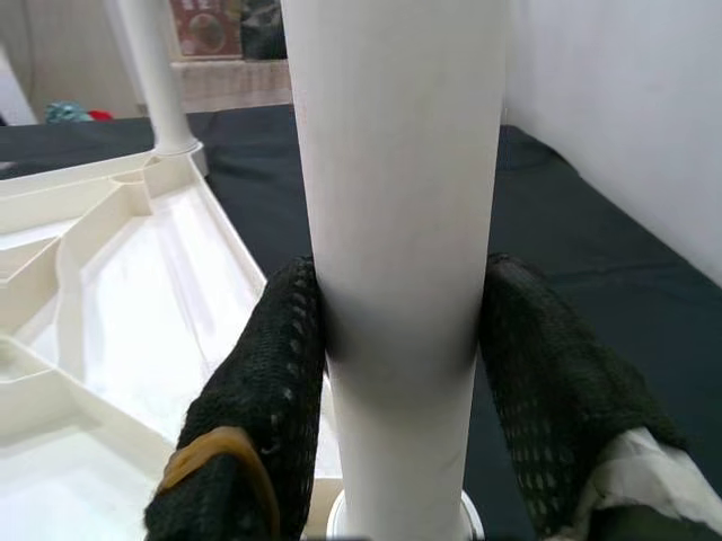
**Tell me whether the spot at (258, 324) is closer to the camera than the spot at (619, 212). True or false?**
true

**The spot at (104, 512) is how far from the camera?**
7.6 inches

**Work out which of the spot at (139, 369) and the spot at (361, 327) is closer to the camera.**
the spot at (361, 327)

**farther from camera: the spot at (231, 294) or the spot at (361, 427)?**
the spot at (231, 294)

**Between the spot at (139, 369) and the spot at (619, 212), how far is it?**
16.3 inches

